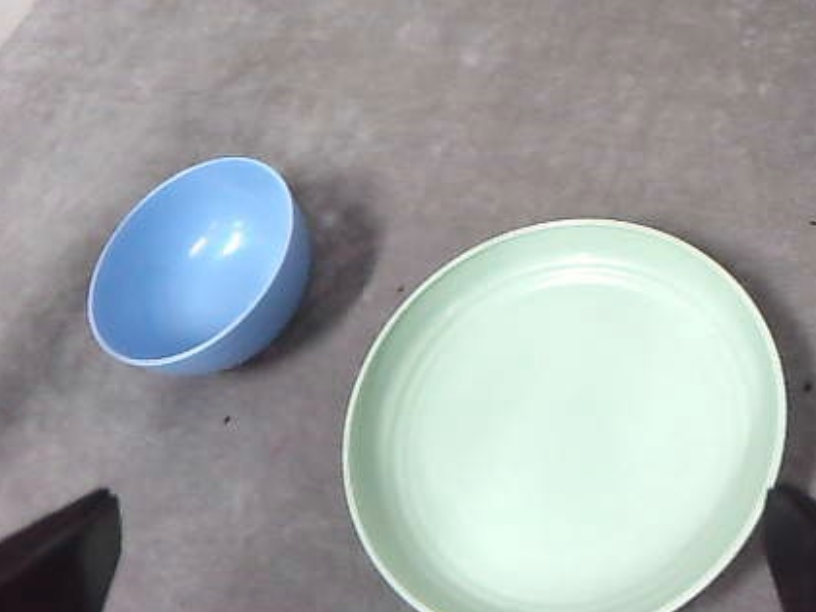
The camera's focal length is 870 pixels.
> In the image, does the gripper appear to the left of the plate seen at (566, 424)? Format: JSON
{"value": true}
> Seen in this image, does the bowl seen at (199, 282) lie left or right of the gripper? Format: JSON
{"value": "left"}
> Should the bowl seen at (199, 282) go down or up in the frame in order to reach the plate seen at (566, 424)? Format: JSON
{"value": "down"}
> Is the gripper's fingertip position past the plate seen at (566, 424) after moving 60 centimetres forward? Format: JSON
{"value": true}
